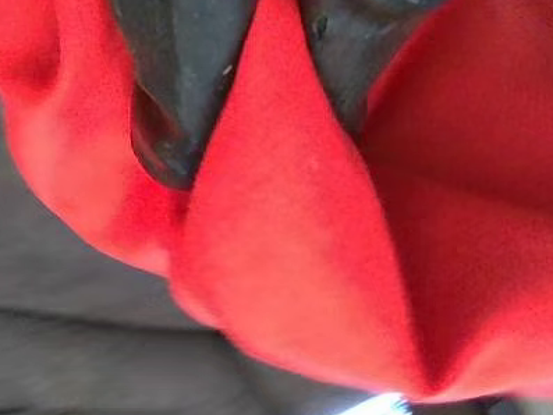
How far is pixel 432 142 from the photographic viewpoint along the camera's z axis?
9.8cm

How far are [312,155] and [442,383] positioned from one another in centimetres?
3.6

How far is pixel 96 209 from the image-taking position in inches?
4.20

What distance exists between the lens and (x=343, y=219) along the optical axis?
6.7 cm

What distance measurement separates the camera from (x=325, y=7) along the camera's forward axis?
5.8cm

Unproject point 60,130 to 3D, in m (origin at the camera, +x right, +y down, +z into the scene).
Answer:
(-0.040, -0.014, 0.099)

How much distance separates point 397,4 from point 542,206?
0.148 feet

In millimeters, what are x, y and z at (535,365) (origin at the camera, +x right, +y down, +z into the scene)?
(35, 21, 77)

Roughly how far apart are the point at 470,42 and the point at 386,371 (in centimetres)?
6.7

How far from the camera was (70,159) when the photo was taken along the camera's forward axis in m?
0.104

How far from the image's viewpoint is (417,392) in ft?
0.244

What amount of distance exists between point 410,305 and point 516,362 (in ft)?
0.051

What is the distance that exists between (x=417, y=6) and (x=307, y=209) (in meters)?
0.025

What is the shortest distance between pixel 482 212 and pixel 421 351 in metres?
0.024

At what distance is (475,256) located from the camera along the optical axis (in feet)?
0.265

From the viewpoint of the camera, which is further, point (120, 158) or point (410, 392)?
point (120, 158)

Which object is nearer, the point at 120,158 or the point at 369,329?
the point at 369,329

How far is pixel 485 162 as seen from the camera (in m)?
0.094

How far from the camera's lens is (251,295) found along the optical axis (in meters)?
0.072

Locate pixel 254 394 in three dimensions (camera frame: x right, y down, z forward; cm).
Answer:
(-3.8, 30.8, 91.0)
